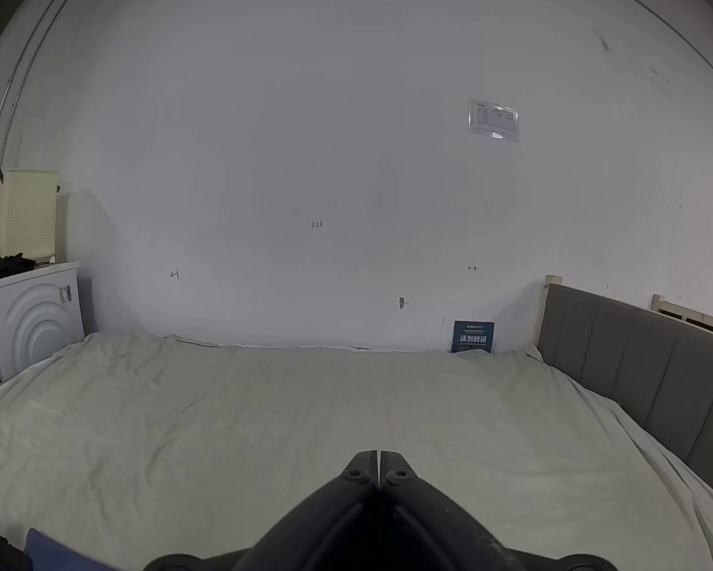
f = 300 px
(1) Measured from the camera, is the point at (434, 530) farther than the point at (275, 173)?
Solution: No.
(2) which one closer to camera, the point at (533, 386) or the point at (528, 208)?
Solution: point at (533, 386)
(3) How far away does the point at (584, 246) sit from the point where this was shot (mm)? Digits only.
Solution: 1072
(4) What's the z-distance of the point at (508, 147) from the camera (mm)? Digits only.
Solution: 1043
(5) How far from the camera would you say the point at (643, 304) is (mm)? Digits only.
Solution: 1081
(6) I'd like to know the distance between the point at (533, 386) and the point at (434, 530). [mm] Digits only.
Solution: 882
